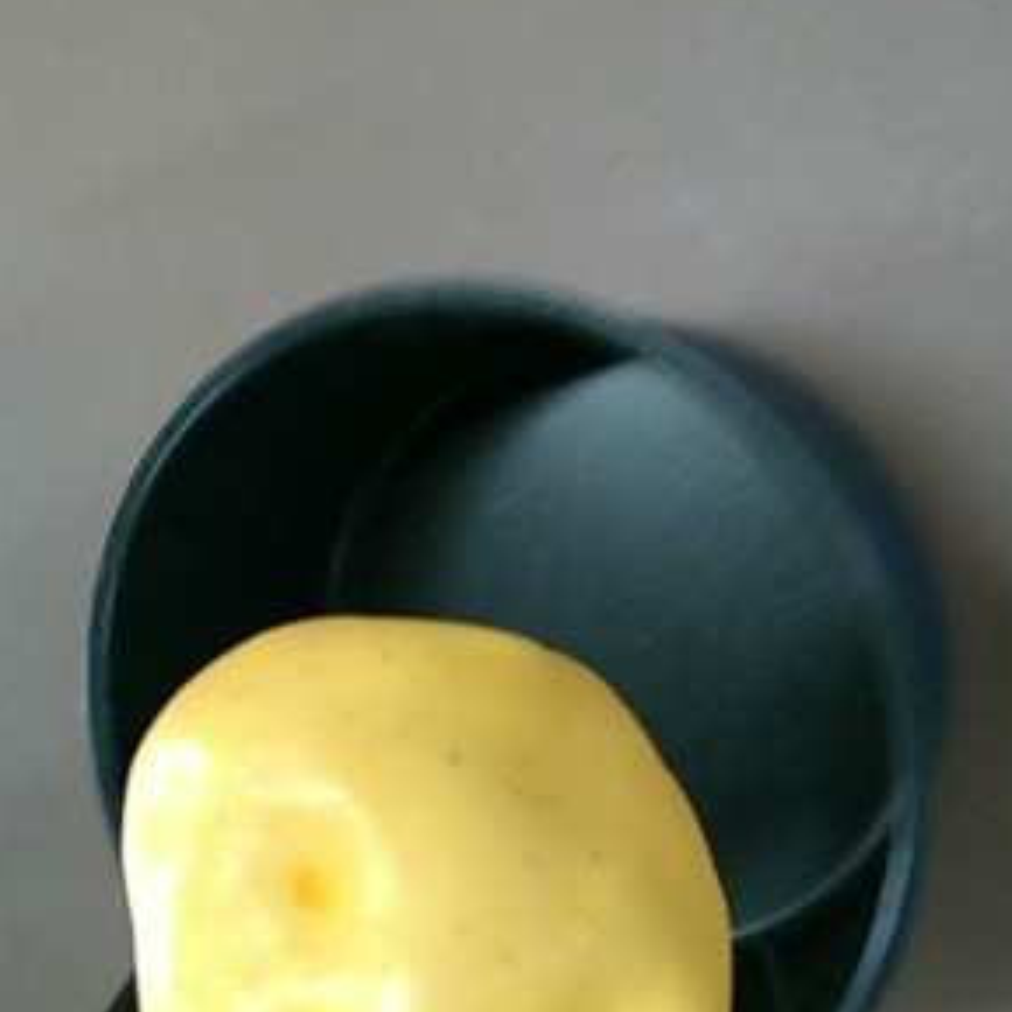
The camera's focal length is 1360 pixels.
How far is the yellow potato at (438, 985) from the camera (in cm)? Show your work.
True span ≈ 5.7 cm
Opposite edges: (141, 985), (726, 985)
Apparent span = 726 − 141 = 585 px
Distance from the camera = focal length × true span / apparent span = 1360 × 5.7 / 585 = 13.3 cm
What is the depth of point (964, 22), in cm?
27.7
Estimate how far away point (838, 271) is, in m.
0.292
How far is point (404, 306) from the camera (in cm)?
24.0
